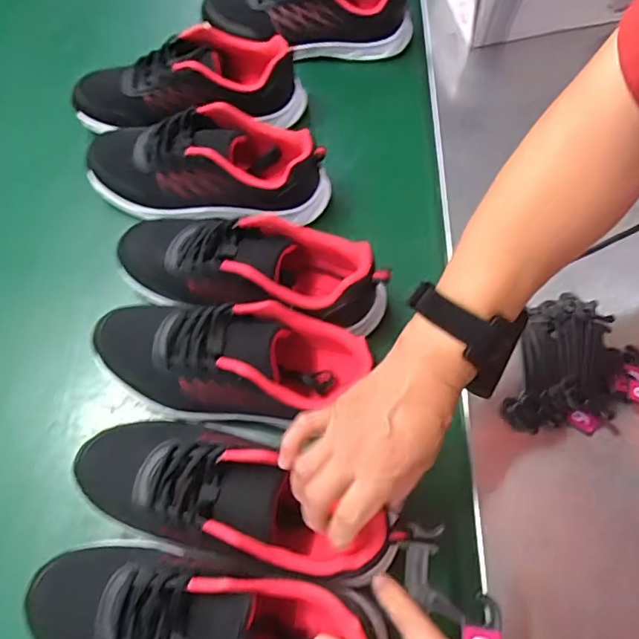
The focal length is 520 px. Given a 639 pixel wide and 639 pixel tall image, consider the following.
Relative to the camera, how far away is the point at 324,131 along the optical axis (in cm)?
63.7

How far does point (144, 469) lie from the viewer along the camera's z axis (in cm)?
41.0

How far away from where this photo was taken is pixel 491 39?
25.23 inches

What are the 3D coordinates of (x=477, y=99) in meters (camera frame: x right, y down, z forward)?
(0.209, -0.291, 0.686)

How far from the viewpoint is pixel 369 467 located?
1.076ft

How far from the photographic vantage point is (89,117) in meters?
0.618

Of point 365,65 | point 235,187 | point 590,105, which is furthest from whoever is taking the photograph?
point 365,65

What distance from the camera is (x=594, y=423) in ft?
1.422

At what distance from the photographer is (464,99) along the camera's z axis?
0.687m

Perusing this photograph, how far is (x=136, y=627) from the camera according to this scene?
0.356 metres

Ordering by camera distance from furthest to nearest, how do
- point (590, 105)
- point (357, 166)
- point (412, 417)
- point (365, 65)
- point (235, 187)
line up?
point (365, 65)
point (357, 166)
point (235, 187)
point (412, 417)
point (590, 105)

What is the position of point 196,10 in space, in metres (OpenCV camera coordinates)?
(-0.178, -0.447, 0.753)

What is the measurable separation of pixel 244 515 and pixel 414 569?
12.8cm

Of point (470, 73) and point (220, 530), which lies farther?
point (470, 73)

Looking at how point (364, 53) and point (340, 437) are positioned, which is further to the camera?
point (364, 53)

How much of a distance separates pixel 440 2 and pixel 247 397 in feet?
1.976

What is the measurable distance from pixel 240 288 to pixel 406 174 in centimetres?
29.6

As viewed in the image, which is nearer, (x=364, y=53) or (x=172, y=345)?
(x=172, y=345)

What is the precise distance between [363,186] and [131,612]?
473 millimetres

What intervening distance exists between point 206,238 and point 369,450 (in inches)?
10.38

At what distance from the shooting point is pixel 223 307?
44.0 cm

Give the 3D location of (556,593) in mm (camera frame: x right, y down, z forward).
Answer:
(183, 212, 402)

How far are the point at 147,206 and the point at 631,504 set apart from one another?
0.540 meters
